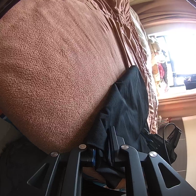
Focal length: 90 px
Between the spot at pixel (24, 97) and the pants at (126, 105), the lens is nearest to the spot at pixel (24, 97).
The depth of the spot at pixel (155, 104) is 89 cm.
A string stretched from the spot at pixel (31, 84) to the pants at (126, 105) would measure 17 cm.
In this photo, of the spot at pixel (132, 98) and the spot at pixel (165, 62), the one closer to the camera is the spot at pixel (132, 98).
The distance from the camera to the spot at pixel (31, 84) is 6 cm.
